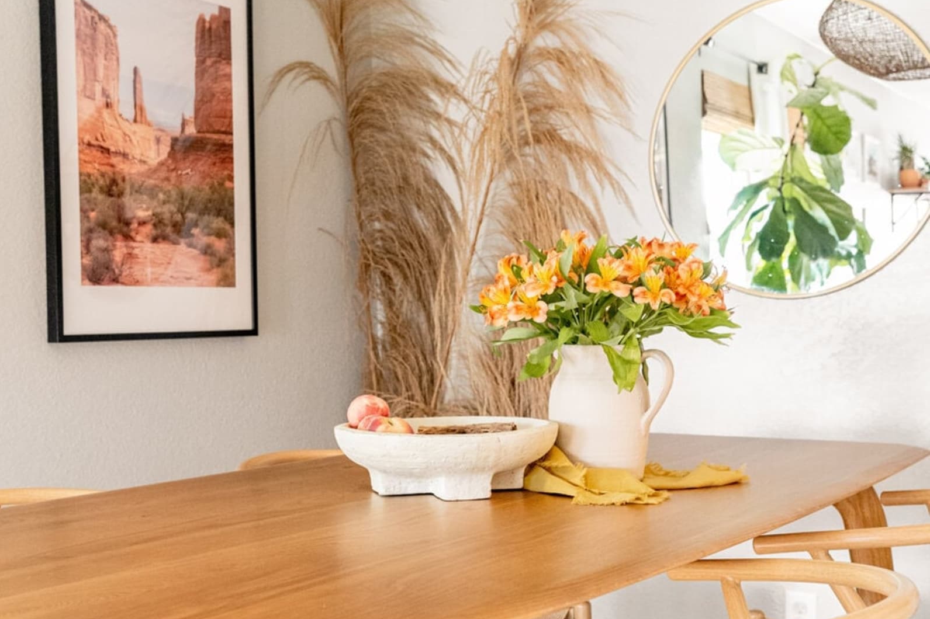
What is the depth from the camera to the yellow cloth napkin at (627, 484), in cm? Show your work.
Edge pixels: (536, 460), (745, 483)
Real size across the view ≈ 32.6 cm
Size in the image = √((745 − 536)² + (483 − 460)²) = 210 px
Focal length ≈ 1210 px
Depth = focal length × real size / size in the image = 1210 × 32.6 / 210 = 187.8 cm
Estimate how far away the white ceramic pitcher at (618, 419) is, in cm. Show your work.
Edge pixels: (598, 346), (598, 468)
Real size across the view ≈ 19.7 cm
Size in the image = 468 − 346 = 122 px
Depth = focal length × real size / size in the image = 1210 × 19.7 / 122 = 195.4 cm
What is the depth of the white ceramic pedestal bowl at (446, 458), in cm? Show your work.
Edge pixels: (335, 440), (556, 440)
Real size across the view ≈ 32.8 cm
Size in the image = 556 − 335 = 221 px
Depth = focal length × real size / size in the image = 1210 × 32.8 / 221 = 179.6 cm
